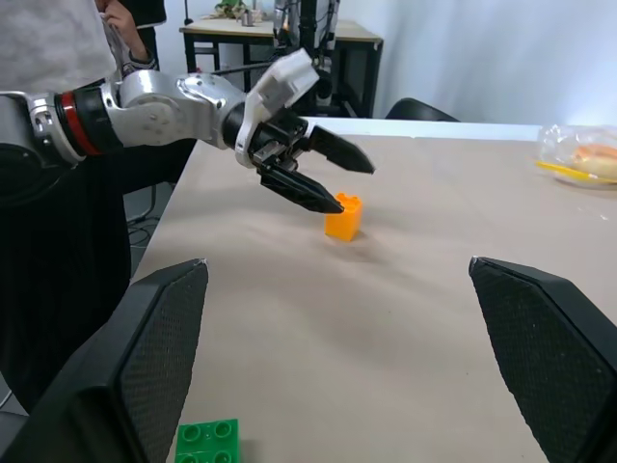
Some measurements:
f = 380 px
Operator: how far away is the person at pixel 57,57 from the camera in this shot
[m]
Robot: 0.493
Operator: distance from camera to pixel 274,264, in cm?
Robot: 36.2
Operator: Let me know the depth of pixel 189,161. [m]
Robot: 0.564
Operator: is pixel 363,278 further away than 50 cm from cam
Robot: no
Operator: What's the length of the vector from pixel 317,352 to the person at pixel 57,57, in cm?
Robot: 50.6
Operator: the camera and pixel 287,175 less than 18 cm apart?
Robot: no
